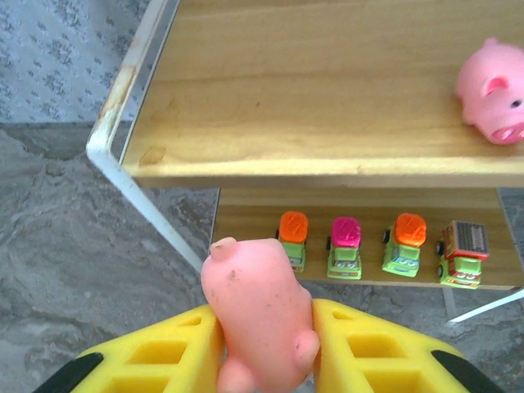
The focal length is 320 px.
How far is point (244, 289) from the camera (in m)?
0.079
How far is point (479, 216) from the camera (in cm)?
31.3
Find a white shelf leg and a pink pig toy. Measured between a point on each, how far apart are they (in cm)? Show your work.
White shelf leg: pixel (488, 307), depth ≈ 33.1 cm
Pink pig toy: pixel (257, 299), depth ≈ 7.9 cm
Offset across the image ≈ 25.4 cm
Depth offset = 33.1 - 7.9 = 25.2 cm
Total distance = √(offset across the image² + depth offset²) = √(25.4² + 25.2²) = 35.8 cm
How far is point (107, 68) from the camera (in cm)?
56.2
